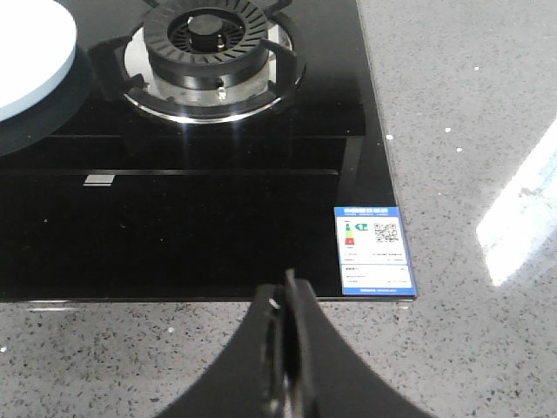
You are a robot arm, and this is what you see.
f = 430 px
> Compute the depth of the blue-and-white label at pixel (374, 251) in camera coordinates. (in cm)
28.7 centimetres
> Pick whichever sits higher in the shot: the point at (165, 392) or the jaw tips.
the jaw tips
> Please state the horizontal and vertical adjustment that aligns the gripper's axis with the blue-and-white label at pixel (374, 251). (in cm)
right: 6.2 centimetres / down: 6.3 centimetres
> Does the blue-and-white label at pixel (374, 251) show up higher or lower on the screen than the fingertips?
higher
